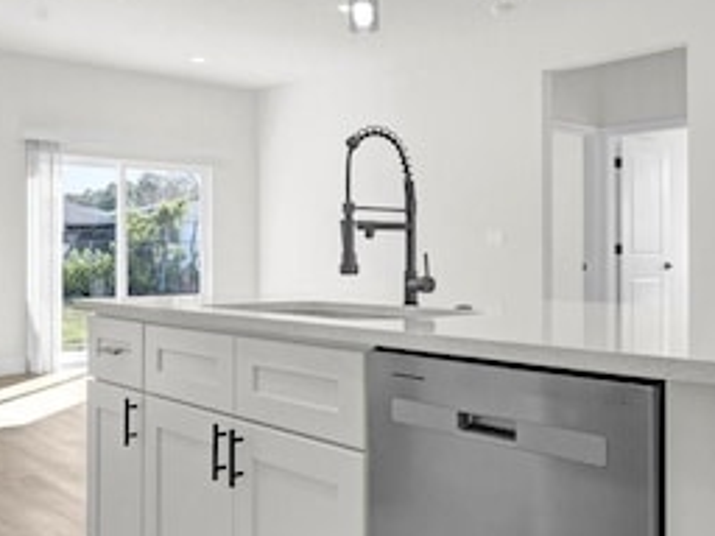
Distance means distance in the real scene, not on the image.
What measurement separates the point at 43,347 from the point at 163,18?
9.64 feet

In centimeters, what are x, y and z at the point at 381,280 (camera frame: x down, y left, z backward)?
(11, -23, -750)

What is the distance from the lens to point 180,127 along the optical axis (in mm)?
8330

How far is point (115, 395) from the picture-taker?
2517 mm

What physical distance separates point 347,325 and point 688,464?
0.75 m

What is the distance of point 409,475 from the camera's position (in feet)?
4.89

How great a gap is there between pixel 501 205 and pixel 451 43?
137cm

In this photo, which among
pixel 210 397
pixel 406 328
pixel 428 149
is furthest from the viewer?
pixel 428 149

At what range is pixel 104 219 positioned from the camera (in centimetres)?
799

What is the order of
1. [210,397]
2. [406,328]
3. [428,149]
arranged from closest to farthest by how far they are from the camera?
[406,328], [210,397], [428,149]

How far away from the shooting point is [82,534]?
3.24 meters

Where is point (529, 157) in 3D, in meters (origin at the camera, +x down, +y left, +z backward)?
(-0.79, -1.24, -6.07)

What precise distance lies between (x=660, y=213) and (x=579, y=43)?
1935 millimetres

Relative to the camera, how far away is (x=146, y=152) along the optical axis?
26.6 feet

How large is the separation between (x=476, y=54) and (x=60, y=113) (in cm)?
360

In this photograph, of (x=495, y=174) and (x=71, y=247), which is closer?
(x=495, y=174)

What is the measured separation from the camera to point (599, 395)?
1163 mm

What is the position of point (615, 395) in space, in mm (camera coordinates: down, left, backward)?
(171, -351, -1140)

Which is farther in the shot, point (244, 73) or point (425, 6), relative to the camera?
point (244, 73)

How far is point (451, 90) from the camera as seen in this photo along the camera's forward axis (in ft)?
21.9

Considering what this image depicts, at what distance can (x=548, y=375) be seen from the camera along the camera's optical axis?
1231mm

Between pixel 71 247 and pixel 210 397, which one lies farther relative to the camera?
pixel 71 247

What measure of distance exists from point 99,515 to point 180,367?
0.70 metres
